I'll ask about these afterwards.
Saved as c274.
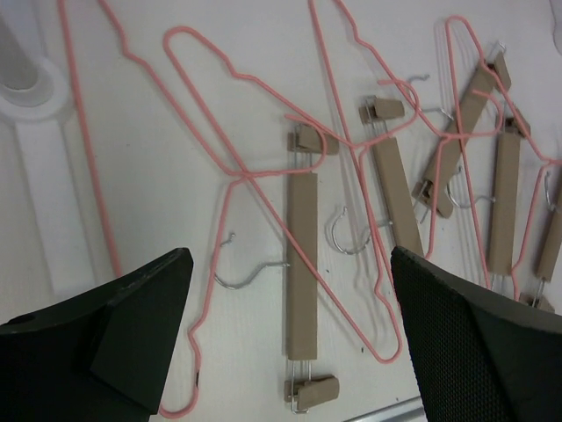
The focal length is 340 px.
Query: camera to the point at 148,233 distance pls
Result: I'd estimate 31.2cm.
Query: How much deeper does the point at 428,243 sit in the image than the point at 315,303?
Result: My estimate is 6.9cm.
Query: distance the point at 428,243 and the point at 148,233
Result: About 31.5cm apart.
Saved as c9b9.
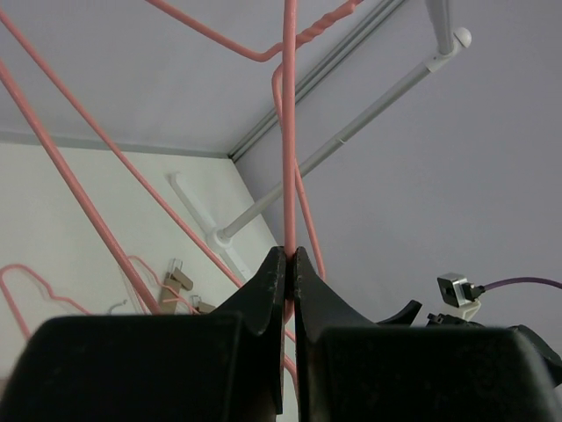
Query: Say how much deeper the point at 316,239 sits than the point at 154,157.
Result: Roughly 15.0cm farther from the camera.
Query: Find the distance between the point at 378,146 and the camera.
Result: The depth is 85.9cm.
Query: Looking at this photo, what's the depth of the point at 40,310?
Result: The point at 40,310 sits about 47.6cm away.
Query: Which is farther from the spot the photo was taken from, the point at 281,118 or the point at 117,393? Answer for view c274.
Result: The point at 281,118, by depth.
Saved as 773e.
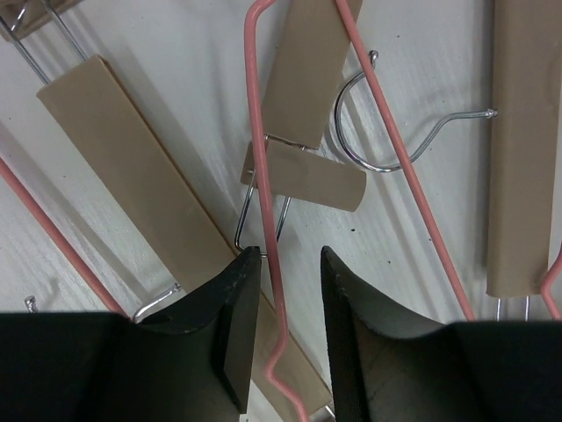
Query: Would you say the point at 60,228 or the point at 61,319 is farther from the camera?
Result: It's the point at 60,228.
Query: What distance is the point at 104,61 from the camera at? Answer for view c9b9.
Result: 57.0cm.
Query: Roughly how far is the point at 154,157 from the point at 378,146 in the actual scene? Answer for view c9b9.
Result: Close to 54.5cm.
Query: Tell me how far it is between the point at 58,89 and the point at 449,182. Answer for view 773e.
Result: My estimate is 17.8cm.
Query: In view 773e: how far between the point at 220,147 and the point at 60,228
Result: It comes to 7.9cm.
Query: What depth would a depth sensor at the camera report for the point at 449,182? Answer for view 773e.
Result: Estimated at 17.5cm.
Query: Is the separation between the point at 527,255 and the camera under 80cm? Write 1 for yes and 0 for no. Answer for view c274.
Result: 1
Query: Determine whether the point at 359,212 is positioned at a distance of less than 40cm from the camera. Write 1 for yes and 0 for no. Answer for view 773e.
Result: 1
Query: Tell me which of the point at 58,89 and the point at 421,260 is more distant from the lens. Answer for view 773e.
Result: the point at 421,260
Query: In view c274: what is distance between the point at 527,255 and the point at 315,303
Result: The distance is about 32.6cm.
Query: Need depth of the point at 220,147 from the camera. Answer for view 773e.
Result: 15.3cm from the camera.
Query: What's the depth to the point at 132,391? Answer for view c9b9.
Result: 2.9cm, roughly.
